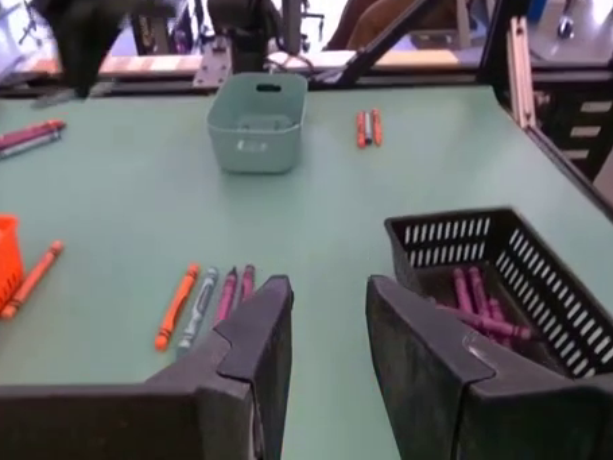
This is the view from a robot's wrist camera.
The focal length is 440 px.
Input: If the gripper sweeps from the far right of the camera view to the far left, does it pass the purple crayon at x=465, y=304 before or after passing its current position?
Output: Before
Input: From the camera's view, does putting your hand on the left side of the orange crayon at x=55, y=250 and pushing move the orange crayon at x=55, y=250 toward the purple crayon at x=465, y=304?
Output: Yes
